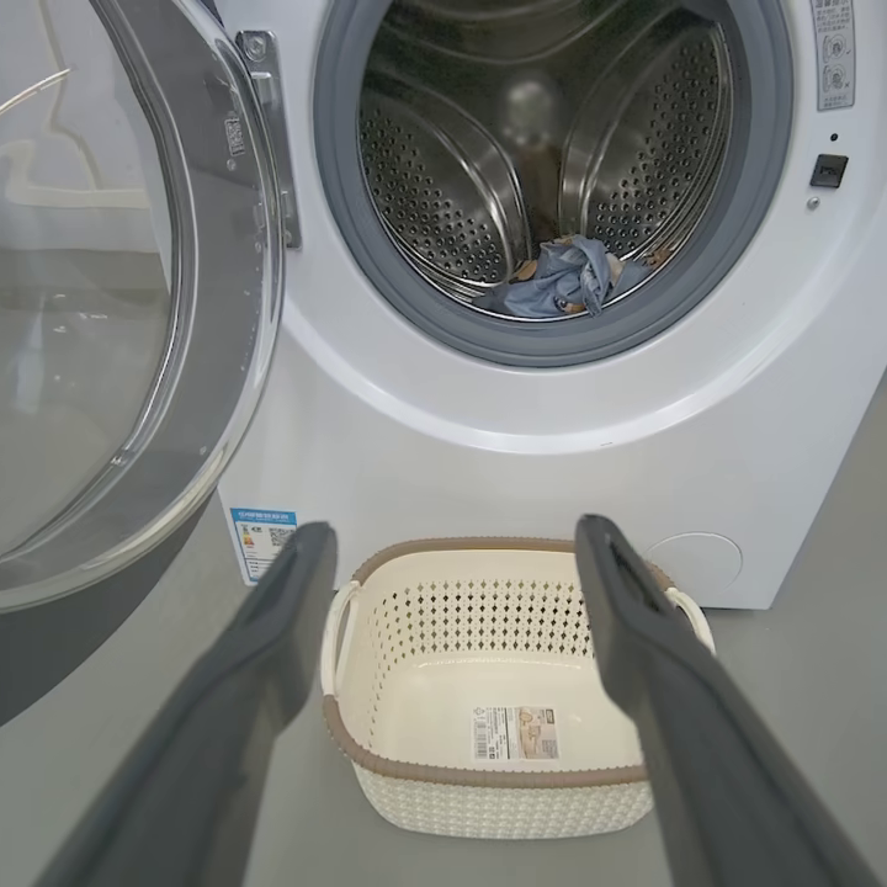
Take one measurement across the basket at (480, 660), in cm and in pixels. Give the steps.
True size ≈ 22.6 cm
Endpoints: (472, 538), (493, 838)
Size in pixels = √((493 − 472)² + (838 − 538)²) = 301 px
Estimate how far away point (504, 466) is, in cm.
52.4
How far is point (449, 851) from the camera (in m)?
0.454
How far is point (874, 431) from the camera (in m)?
0.931
